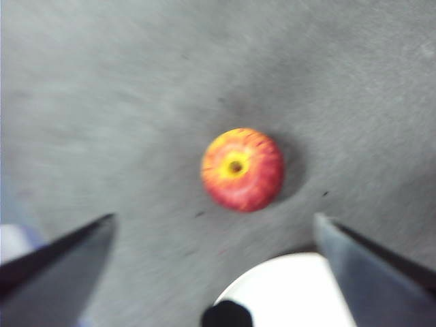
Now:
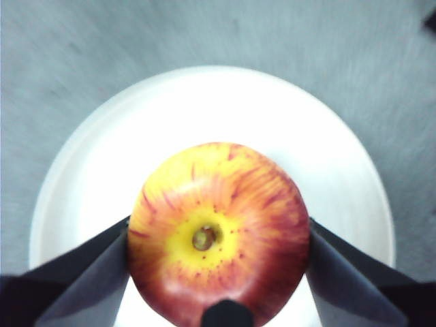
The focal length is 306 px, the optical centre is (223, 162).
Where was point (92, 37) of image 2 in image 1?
[212, 205]
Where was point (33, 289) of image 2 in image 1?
on the gripper
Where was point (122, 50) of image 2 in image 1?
[235, 217]
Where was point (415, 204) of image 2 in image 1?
out of view
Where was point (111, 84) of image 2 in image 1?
[228, 246]
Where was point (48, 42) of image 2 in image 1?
[182, 210]
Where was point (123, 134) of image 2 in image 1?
[243, 299]
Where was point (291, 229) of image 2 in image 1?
moved
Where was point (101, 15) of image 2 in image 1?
hidden
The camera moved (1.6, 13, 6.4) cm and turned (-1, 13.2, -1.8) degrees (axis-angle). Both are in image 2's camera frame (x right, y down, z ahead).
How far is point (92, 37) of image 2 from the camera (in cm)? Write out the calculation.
In image 1: (212, 205)
Lens distortion: small
Corrected for the turn = (212, 205) rotated by (1, -13.2, 1.8) degrees = (138, 199)
Disparity in y = 199 - 37 = 162 px
Pixels from centre = 199 - 162 = 37 px
Depth = (focal length * move down - pixels from centre * move ahead) / disparity = (306 * 13 - 37 * 6.4) / 162 = (3978 - 236.8) / 162 = 3741.2 / 162 = 23.1 cm
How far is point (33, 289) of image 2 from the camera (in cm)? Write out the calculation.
In image 1: it moves with the camera, so can't triangulate
Depth ≈ 6.4 cm
